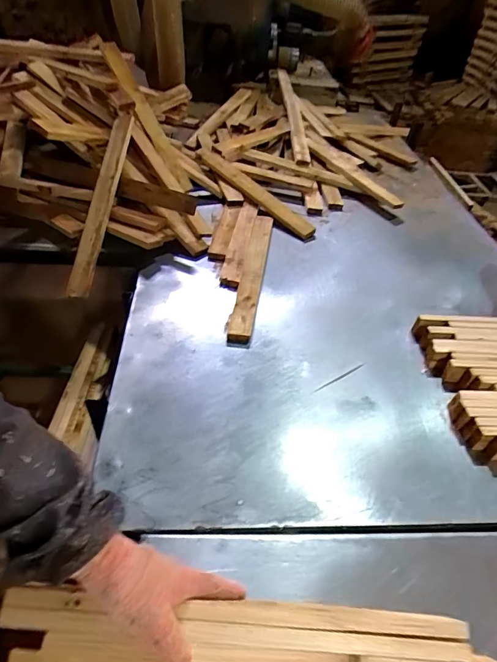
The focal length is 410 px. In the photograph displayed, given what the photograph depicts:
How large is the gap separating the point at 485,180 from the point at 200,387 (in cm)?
219.4

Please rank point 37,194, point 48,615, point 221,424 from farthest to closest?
1. point 37,194
2. point 221,424
3. point 48,615

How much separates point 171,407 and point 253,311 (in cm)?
28.6

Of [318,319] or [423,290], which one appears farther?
[423,290]

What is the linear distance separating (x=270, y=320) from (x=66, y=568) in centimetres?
60.3

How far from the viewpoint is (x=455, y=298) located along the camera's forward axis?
3.284ft

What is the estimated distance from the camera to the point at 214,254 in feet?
3.357

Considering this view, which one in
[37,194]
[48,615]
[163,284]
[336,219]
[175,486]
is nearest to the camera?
[48,615]

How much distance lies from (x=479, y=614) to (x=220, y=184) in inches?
44.94

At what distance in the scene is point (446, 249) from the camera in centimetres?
118.5

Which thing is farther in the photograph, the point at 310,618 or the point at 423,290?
the point at 423,290

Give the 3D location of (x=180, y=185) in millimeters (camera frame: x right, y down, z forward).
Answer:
(-187, -399, 1115)

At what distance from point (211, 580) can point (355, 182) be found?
121.8cm

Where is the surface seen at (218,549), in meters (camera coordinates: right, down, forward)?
(-0.039, 0.290, 0.541)

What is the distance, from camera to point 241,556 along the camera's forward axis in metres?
0.540

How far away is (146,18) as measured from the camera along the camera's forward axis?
181.5 centimetres

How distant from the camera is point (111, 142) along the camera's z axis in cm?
106.9

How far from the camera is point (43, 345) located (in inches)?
77.80

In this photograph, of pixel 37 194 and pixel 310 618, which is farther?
pixel 37 194

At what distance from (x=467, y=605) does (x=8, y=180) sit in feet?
4.098

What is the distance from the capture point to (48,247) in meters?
1.003

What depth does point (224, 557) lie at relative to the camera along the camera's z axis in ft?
1.761

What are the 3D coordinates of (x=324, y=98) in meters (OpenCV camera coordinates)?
(0.364, -1.119, 1.964)
